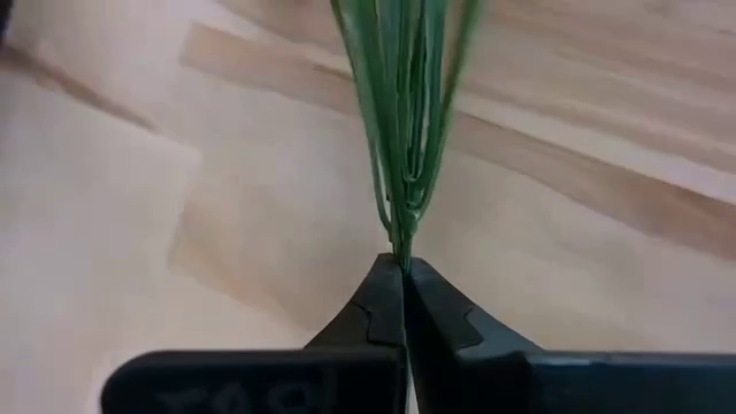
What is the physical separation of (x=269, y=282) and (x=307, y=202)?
0.105 ft

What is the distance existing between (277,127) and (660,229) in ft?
0.41

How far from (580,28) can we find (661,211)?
0.196 feet

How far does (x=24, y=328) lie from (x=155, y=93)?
0.11 metres

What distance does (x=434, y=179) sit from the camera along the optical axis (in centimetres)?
12.0

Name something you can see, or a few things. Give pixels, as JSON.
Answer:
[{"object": "green stems", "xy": [403, 128]}]

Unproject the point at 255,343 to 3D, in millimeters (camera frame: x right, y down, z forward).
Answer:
(-42, 48, 135)

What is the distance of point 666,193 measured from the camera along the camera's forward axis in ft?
0.35

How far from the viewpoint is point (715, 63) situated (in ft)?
0.34

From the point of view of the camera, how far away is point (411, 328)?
0.285ft

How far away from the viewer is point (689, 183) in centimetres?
10.7

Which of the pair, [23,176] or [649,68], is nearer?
[649,68]

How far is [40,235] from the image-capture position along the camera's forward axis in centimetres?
15.2

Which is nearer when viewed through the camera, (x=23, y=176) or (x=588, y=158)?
(x=588, y=158)

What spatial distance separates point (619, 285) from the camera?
0.11 m

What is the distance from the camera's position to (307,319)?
0.429ft

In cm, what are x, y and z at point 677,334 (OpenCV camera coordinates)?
(9.1, 3.7, 10.9)
